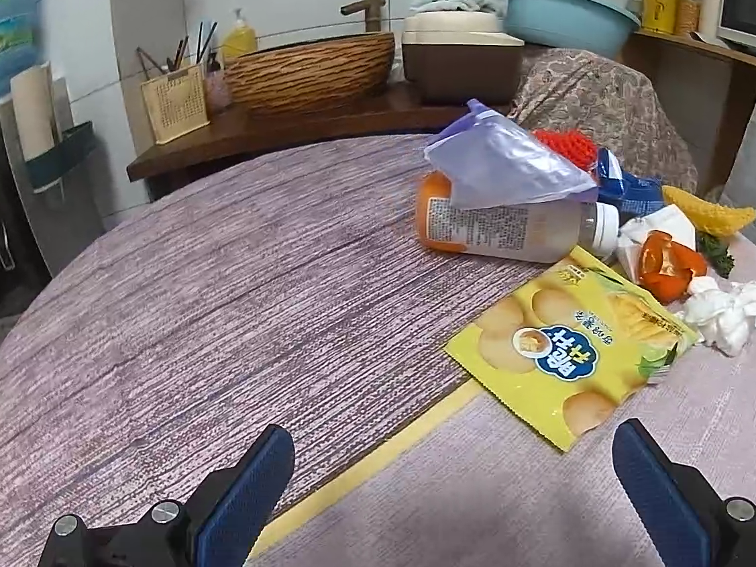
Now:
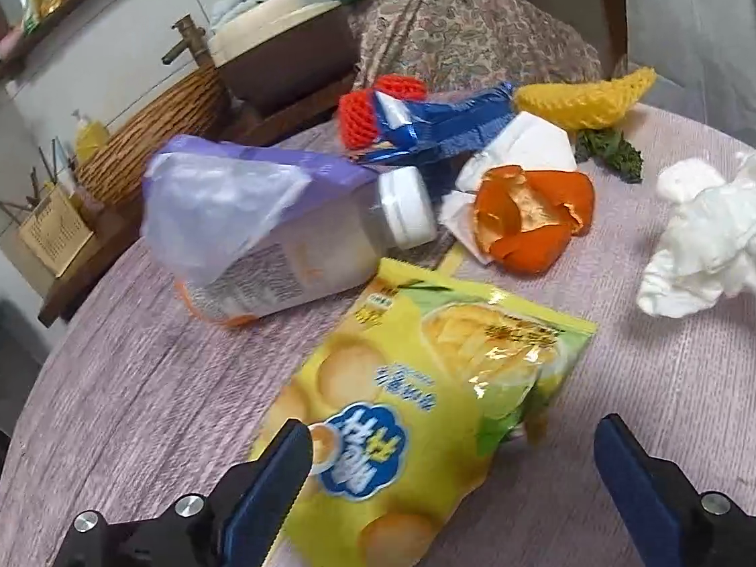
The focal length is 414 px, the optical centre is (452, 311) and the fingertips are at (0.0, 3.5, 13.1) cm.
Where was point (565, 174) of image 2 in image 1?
[694, 253]
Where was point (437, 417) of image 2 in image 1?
[614, 349]
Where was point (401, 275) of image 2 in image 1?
[591, 262]
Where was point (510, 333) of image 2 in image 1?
[657, 321]
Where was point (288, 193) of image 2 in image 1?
[581, 185]
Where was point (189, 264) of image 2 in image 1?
[478, 190]
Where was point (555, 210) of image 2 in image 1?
[680, 270]
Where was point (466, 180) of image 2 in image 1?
[630, 230]
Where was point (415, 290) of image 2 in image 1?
[600, 275]
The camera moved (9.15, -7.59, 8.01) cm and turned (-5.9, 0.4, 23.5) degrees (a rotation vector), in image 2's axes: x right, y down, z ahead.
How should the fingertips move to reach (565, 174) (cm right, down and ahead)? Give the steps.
Match in image 1: (694, 253)
Lens distortion: too large to triangulate
Depth ≈ 18.9 cm
Right of the camera ≈ 5.5 cm
Down from the camera ≈ -6.7 cm
Offset = (right, down, depth) − fingertips = (5.5, -6.7, 18.9) − (0.0, 3.5, 13.1) = (5.5, -10.2, 5.8) cm
Between the fingers? no
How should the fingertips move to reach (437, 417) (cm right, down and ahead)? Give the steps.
Match in image 1: (614, 349)
Lens distortion: small
With the camera's turn undone = (614, 349) rotated by (5.9, -0.4, -23.5) degrees = (604, 240)
Parallax in y = 240 − 417 = -177 px
Pixels from centre = 240 − 311 = -71 px
Depth = (focal length × move down − pixels from centre × move ahead) / parallax = (414 × (-7.59) − (-71) × 8.01) / (-177) = (-3142.26 − (-568.71)) / (-177) = -2573.55 / (-177) = 14.5 cm
Right of the camera = (x − centre x) × depth / focal length = (437 − 452) × 14.5 / 414 = -0.5 cm
Down from the camera = (y − centre y) × depth / focal length = (417 − 311) × 14.5 / 414 = 3.7 cm
Offset = (right, down, depth) − fingertips = (-0.5, 3.7, 14.5) − (0.0, 3.5, 13.1) = (-0.5, 0.2, 1.4) cm
Between the fingers? maybe
